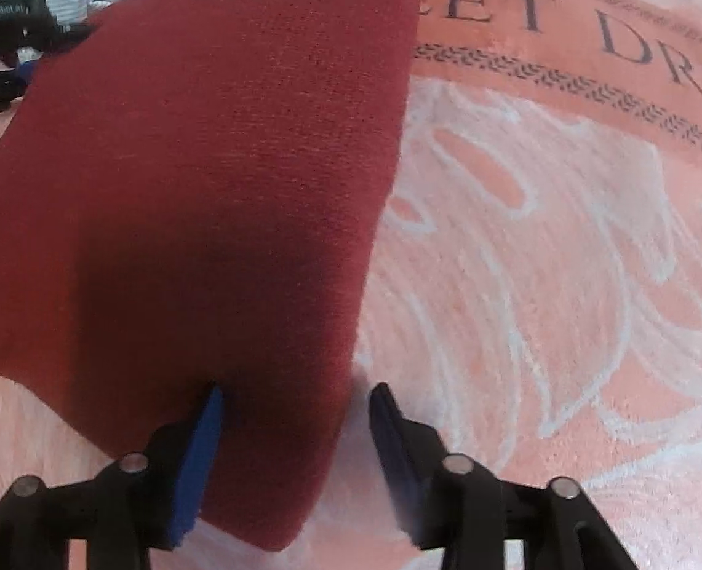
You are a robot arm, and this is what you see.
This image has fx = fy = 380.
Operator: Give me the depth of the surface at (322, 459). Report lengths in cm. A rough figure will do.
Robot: approx. 13 cm
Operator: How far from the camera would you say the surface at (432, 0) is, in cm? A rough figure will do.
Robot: approx. 17 cm
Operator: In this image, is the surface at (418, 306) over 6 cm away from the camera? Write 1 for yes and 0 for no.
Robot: 1
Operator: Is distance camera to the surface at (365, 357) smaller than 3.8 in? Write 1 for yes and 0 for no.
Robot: 0
